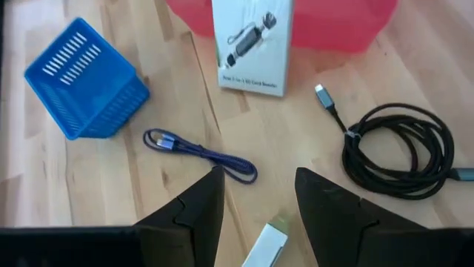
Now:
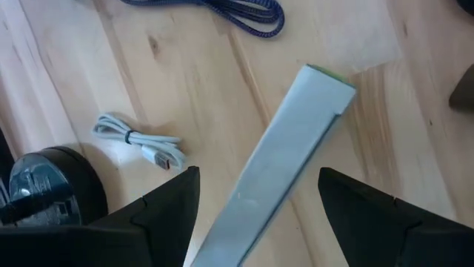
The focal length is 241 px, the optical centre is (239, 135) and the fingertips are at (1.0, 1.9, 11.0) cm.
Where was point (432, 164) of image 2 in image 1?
out of view
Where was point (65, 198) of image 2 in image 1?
out of view
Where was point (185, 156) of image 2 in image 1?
out of view
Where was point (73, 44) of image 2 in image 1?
[99, 169]
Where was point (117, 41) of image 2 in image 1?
[136, 171]
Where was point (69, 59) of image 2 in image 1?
[91, 180]
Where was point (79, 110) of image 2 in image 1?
[86, 220]
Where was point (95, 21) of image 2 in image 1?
[123, 155]
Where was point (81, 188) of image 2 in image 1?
out of view
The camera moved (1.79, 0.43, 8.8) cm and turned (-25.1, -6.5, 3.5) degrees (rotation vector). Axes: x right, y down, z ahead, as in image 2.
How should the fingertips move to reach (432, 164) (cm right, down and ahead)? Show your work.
In image 1: out of view, so can't triangulate
Estimated depth ≈ 15.1 cm
Right of the camera ≈ 12.3 cm
Down from the camera ≈ 1.8 cm
From the fingertips = (right, down, depth) - fingertips = (12.3, 1.8, 15.1) - (1.0, 1.9, 11.0) = (11.3, -0.1, 4.1) cm
Is that point where the fingertips would close? no
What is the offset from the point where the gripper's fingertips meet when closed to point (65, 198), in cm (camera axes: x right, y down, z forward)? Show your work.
In image 1: out of view, so can't triangulate
Estimated depth ≈ 24.8 cm
Right of the camera ≈ -18.1 cm
Down from the camera ≈ 6.5 cm
From the fingertips = (right, down, depth) - fingertips = (-18.1, 6.5, 24.8) - (1.0, 1.9, 11.0) = (-19.1, 4.6, 13.8) cm
Is that point where the fingertips would close? no
